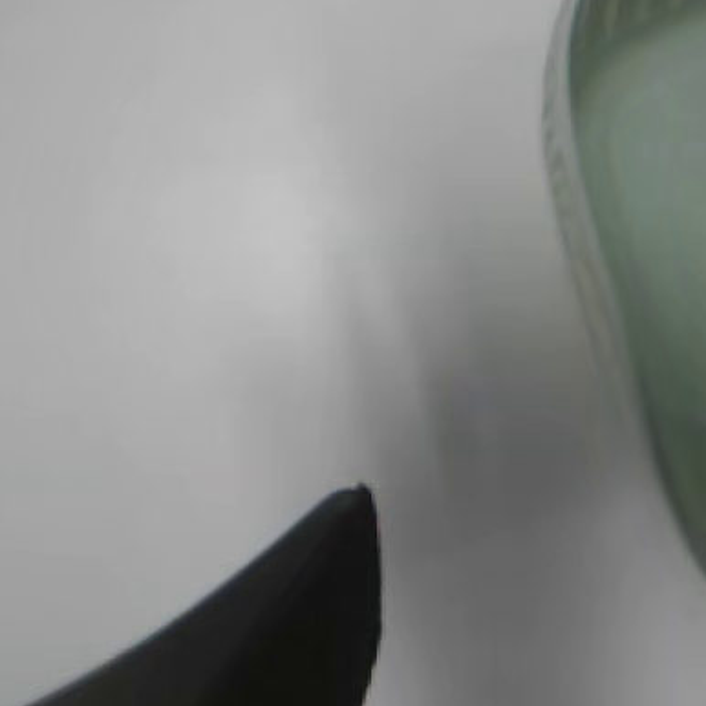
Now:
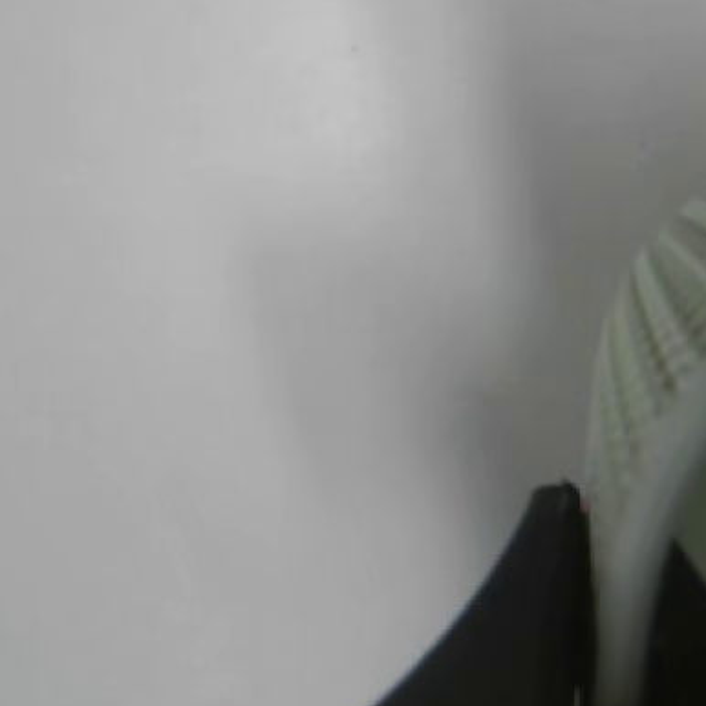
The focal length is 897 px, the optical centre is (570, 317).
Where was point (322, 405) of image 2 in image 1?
[303, 399]
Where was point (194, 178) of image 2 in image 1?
[201, 204]
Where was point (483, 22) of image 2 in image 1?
[429, 78]
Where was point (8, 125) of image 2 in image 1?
[52, 164]
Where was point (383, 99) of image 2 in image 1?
[352, 138]
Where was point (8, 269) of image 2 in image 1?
[41, 285]
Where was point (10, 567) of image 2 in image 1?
[16, 567]
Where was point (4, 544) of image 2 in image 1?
[13, 543]
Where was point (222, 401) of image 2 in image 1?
[216, 398]
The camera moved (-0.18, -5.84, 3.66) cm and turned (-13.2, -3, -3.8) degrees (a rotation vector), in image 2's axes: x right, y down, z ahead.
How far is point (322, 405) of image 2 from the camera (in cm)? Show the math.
Match in image 1: (303, 399)
Lens distortion: small
Without the rotation = (303, 399) rotated by (13.2, 3, 3.8) degrees = (354, 175)
Disparity in y = 175 - 405 = -230 px
Pixels from centre = 175 - 317 = -142 px
Depth = (focal length × move down - pixels from centre × move ahead) / disparity = (897 × (-5.84) - (-142) × 3.66) / (-230) = (-5238.48 - (-519.72)) / (-230) = -4718.76 / (-230) = 20.5 cm
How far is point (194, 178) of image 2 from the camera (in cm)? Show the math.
Match in image 1: (201, 204)
Lens distortion: small
Without the rotation = (201, 204) rotated by (13.2, 3, 3.8) degrees = (250, -36)
Disparity in y = -36 - 178 = -214 px
Pixels from centre = -36 - 317 = -353 px
Depth = (focal length × move down - pixels from centre × move ahead) / disparity = (897 × (-5.84) - (-353) × 3.66) / (-214) = (-5238.48 - (-1291.98)) / (-214) = -3946.5 / (-214) = 18.4 cm
